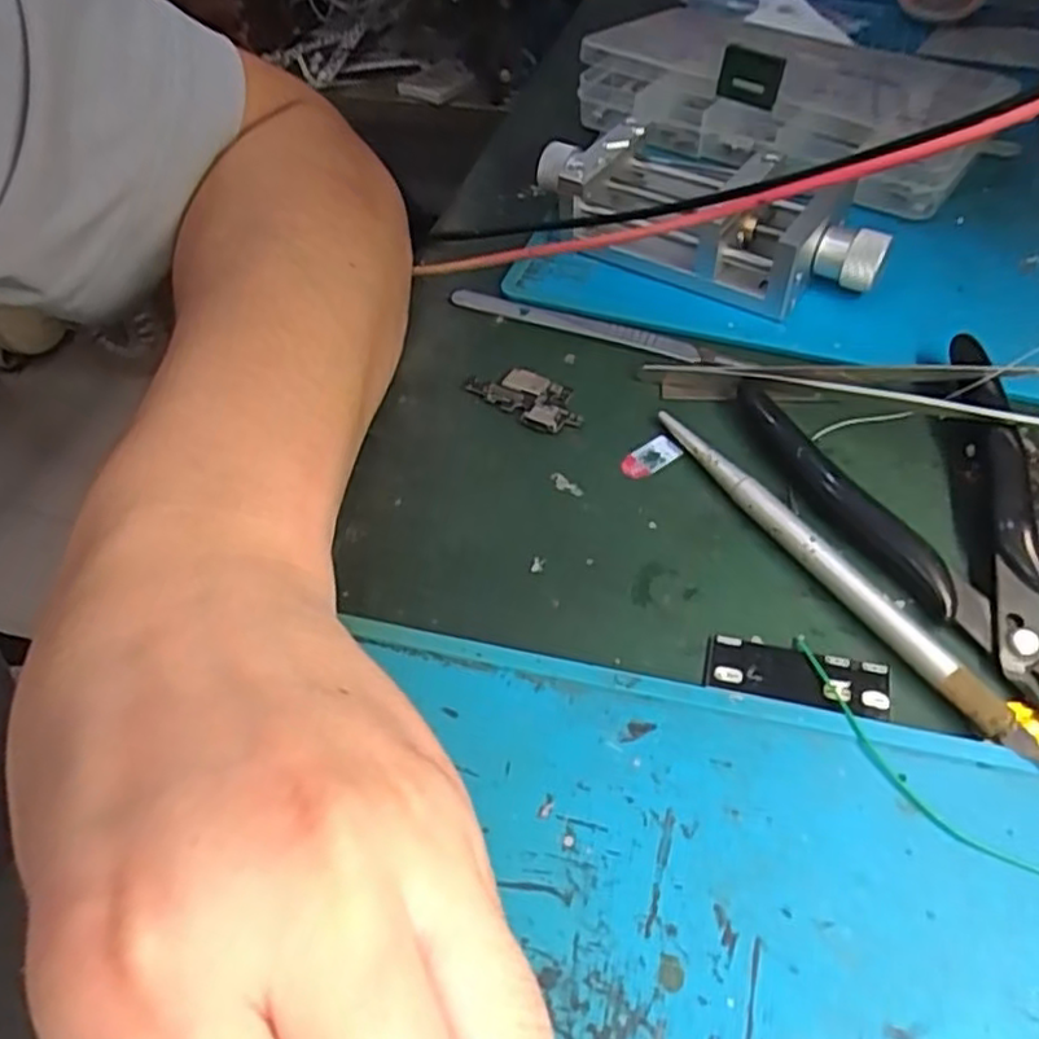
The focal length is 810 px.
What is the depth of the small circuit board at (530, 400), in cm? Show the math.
Endpoints: (475, 378), (578, 427)
True size: about 3.8 cm
Size in the image = sqrt((578 - 475)^2 + (427 - 378)^2) = 114 px
Distance = focal length * true size / size in the image = 810 * 3.8 / 114 = 27.0 cm
